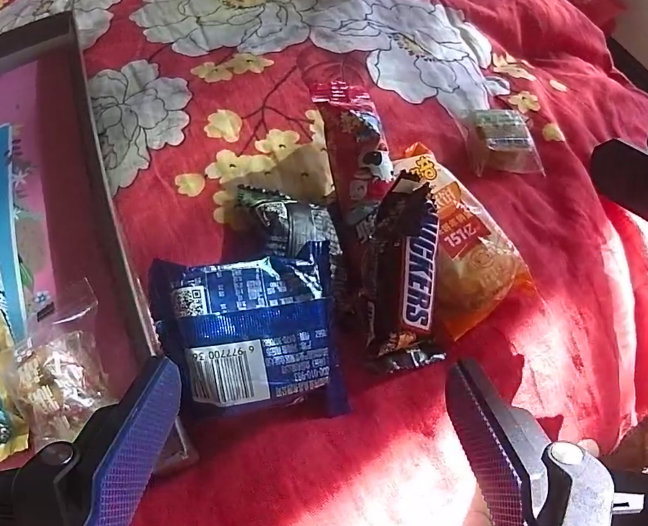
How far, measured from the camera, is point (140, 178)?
0.21m

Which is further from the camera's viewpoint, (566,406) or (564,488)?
(566,406)

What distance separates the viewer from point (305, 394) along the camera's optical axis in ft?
0.53

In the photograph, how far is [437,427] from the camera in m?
0.17

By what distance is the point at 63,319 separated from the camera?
14.8 centimetres

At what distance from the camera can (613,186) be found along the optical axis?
113mm

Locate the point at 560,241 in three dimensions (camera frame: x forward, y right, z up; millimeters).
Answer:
(217, 128, 11)

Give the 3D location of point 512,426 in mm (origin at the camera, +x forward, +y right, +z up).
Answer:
(84, 40, -35)

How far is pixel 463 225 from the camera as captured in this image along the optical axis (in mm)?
200

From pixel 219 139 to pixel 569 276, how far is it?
0.20 meters

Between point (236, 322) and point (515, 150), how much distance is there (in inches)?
7.21

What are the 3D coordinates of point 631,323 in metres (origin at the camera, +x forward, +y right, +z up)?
(0.215, 0.181, -0.037)

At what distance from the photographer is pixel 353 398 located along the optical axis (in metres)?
0.18

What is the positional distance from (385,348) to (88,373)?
11.5 cm

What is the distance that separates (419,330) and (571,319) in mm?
85

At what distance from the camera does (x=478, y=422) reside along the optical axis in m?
0.09

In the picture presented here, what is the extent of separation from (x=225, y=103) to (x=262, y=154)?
43mm

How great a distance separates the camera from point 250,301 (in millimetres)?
158

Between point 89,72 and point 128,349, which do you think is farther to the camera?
point 89,72

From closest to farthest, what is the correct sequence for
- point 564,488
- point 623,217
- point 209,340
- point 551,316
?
point 564,488 < point 209,340 < point 551,316 < point 623,217

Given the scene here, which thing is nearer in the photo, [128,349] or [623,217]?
[128,349]

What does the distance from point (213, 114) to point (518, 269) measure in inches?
7.00

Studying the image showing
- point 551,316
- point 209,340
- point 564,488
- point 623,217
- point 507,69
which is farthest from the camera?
point 507,69
